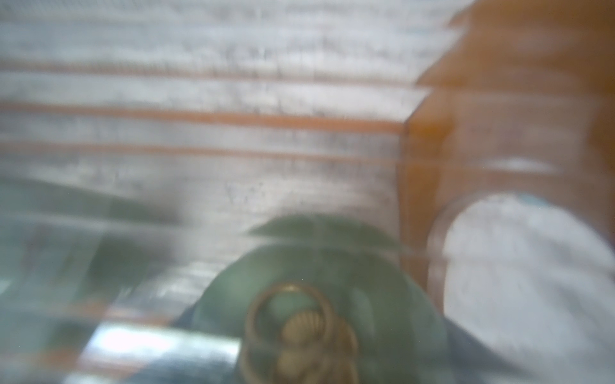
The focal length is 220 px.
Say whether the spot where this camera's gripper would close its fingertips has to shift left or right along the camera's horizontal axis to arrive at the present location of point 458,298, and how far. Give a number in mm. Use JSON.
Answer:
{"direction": "right", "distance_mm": 107}

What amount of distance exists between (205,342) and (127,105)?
0.794 ft

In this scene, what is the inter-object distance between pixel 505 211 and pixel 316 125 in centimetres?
16.6

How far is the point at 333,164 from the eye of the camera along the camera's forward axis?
0.185m

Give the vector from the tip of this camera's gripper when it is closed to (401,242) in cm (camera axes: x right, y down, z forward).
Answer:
(7.0, -1.3, 7.0)

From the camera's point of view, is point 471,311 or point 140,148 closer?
point 471,311

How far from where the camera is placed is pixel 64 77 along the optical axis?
0.230 meters

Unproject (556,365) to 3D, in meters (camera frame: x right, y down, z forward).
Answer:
(0.163, 0.108, 0.141)

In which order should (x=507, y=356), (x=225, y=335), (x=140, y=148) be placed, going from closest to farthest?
(x=225, y=335) → (x=507, y=356) → (x=140, y=148)

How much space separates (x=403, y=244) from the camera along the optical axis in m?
0.165

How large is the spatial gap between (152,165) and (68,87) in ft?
0.461

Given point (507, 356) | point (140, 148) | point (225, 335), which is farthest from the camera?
point (140, 148)

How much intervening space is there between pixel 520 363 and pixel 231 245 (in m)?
0.215

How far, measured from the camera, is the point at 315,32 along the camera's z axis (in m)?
0.227

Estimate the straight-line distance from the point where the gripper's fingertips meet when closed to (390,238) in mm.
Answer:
96

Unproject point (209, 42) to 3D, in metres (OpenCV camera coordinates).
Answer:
(-0.108, -0.149, 0.232)

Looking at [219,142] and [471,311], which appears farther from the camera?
[219,142]

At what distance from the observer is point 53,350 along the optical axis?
16.1 cm

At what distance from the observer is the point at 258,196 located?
182 mm

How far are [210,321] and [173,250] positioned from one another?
129 millimetres

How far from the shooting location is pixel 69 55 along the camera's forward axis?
0.239 m

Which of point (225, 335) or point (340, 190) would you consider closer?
point (225, 335)

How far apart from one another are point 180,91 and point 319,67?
0.142 meters

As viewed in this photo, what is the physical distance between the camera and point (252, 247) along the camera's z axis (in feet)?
0.561

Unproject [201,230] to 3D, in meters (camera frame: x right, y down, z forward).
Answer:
(-0.089, 0.030, 0.177)

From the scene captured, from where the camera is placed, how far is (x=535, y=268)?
157mm

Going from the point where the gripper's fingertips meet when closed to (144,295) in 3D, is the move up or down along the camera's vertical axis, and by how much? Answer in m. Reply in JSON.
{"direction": "down", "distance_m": 0.025}
